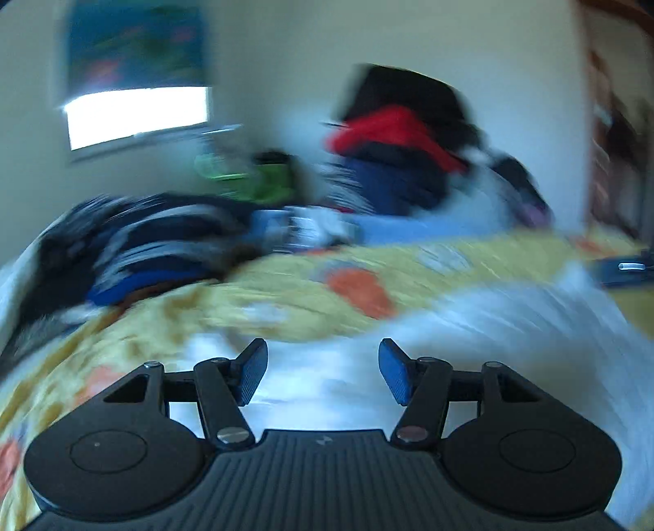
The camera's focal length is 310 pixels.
### Estimate the distance that separates the point at column 366, row 144 and the point at column 186, row 184. I need it in meters.
1.28 m

### Distance between the point at column 577, row 259 and the point at column 137, row 496 please
I need it in meters.
0.70 m

### Report the depth value at the point at column 439, row 87. I need it in meters.
1.37 m

### Give me the range from the camera to the point at column 328, row 28. I need it in meters.
1.78 m

### how far away is the point at column 247, row 188 from the camera in this shot
I need it in meters.
1.82 m

### Are the camera and the point at column 137, row 496 separated by more than 0.019 m?
Yes

